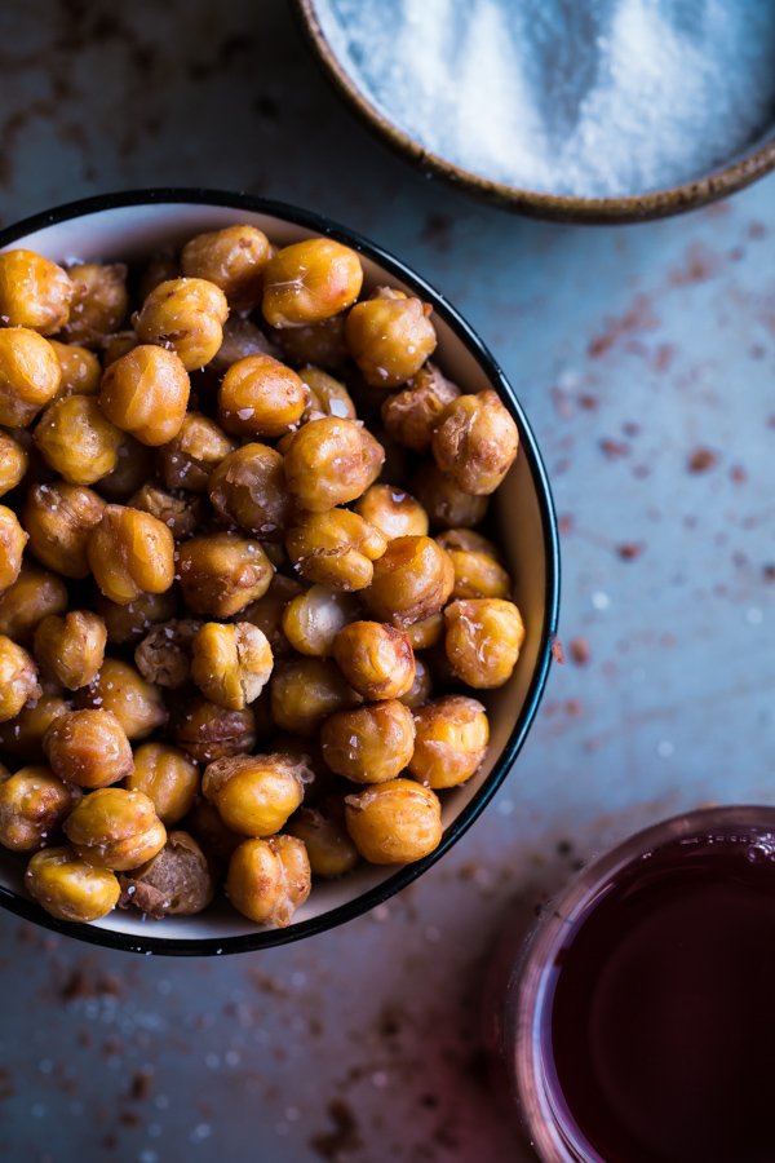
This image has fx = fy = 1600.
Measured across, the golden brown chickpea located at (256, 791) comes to 0.9 centimeters.
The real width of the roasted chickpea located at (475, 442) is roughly 1.0 centimeters.
